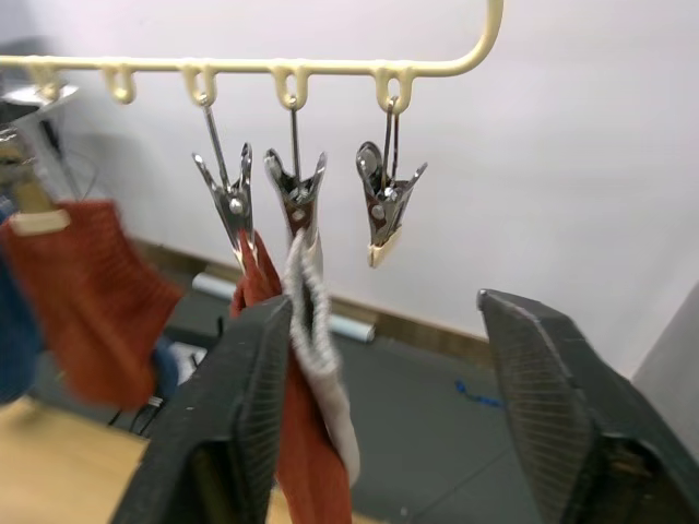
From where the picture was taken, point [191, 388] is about 6.8 cm away.
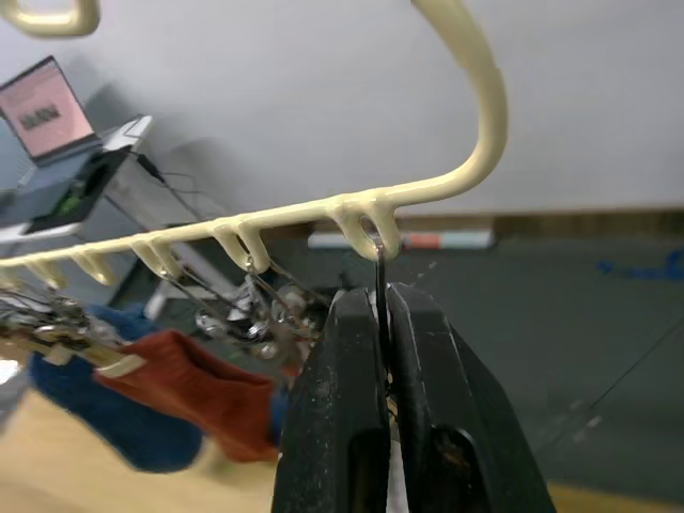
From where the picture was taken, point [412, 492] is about 6.3 cm away.
